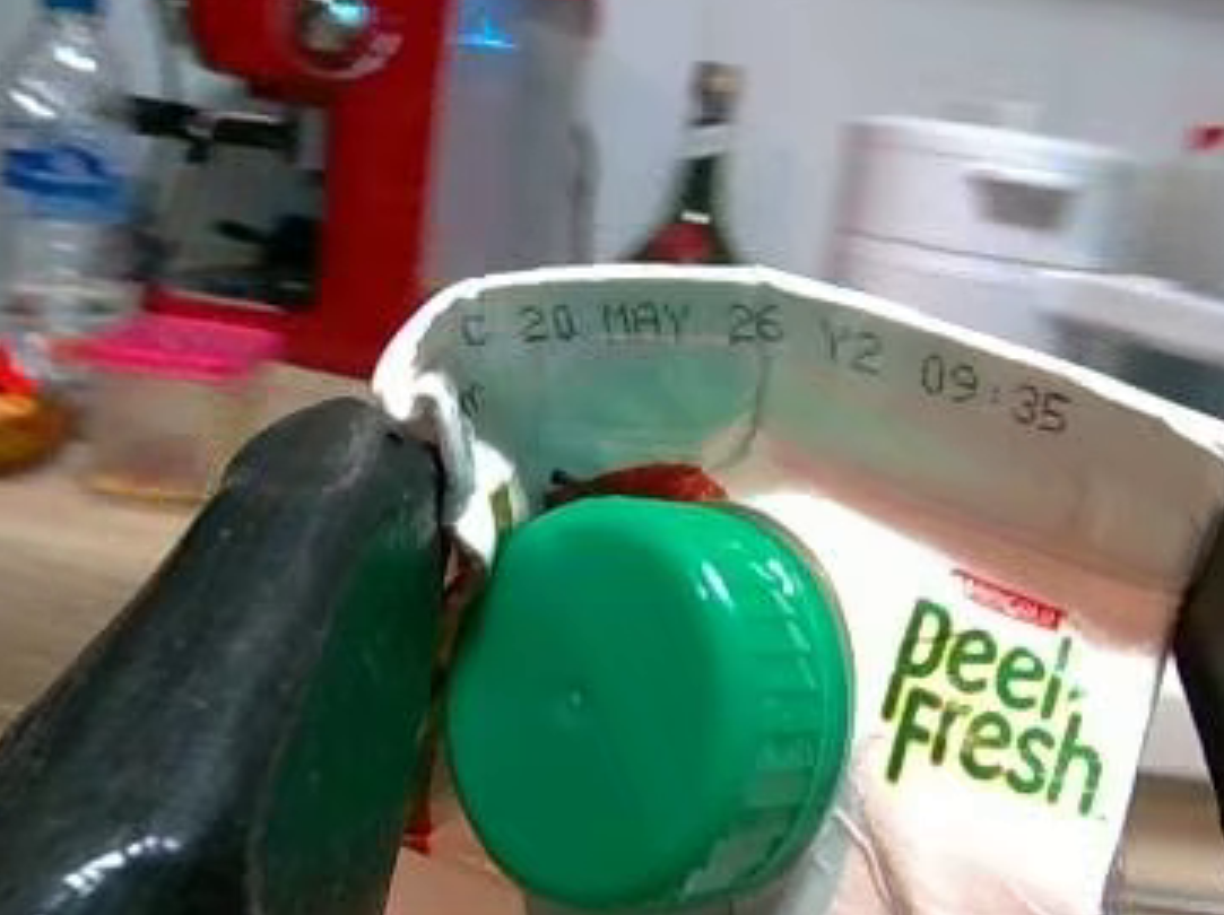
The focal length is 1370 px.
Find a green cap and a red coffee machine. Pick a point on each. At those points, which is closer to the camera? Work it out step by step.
Green cap: at (652, 672), depth: about 8.4 cm
Red coffee machine: at (388, 154), depth: about 85.4 cm
Comparison: 8.4 < 85.4
Answer: green cap
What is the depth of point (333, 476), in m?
0.08
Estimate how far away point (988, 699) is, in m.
0.09
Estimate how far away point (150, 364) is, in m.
0.55
